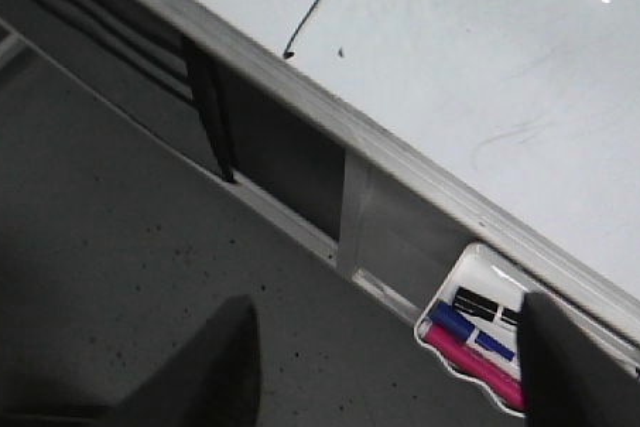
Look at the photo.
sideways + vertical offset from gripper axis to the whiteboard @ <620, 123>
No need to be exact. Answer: 11 centimeters right and 3 centimeters down
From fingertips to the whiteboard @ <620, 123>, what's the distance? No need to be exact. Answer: 24 centimeters
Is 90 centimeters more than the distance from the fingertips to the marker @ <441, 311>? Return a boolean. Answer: true
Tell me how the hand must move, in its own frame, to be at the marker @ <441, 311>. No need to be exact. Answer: 4 centimeters right, 20 centimeters down and 32 centimeters forward
